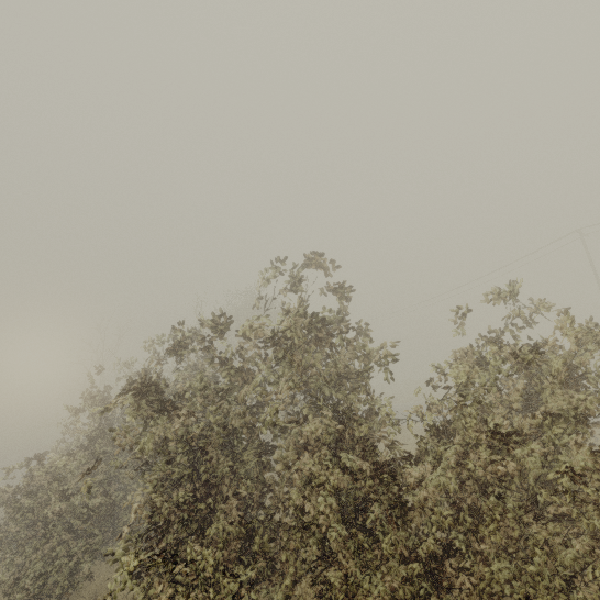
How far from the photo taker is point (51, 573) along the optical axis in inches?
383

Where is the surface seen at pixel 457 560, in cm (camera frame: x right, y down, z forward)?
(253, 421, 549)

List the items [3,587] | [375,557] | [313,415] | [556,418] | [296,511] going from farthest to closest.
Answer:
[3,587], [313,415], [296,511], [375,557], [556,418]

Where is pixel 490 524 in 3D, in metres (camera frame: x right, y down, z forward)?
(2.70, 3.21, 4.82)

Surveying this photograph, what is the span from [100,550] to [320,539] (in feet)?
27.0

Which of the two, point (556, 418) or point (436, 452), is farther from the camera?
point (436, 452)

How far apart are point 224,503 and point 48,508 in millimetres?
6645

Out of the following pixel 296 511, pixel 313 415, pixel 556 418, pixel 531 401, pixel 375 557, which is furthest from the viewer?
pixel 313 415

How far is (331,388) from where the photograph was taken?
281 inches

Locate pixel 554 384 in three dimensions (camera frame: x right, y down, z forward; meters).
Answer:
(4.03, 1.37, 5.33)

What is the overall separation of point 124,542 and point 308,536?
132 inches

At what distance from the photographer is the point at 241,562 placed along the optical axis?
6.74m

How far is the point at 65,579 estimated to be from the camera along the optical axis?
9450mm

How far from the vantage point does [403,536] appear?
5529mm

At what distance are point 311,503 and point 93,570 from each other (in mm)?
11191

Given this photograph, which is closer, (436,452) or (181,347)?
(436,452)

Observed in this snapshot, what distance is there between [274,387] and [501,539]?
421cm

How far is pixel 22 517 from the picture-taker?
10.5 meters

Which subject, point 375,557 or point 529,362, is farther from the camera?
point 375,557

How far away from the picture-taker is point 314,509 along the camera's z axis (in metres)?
5.51

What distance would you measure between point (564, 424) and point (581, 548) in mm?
1521

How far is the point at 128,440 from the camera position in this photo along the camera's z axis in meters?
6.65
